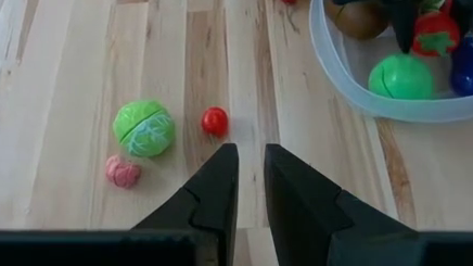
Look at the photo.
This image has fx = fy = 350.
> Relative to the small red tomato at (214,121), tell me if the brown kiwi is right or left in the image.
Right.
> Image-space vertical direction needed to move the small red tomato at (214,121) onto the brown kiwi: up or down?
Up.
